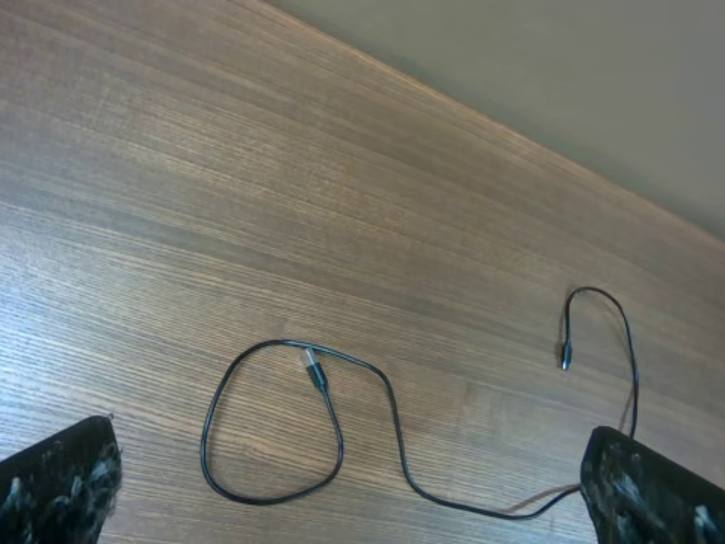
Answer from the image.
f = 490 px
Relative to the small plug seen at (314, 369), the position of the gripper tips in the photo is lower.
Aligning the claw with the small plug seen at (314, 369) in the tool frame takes 3.1 cm left and 15.3 cm down.
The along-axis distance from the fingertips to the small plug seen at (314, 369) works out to 22.5 cm.
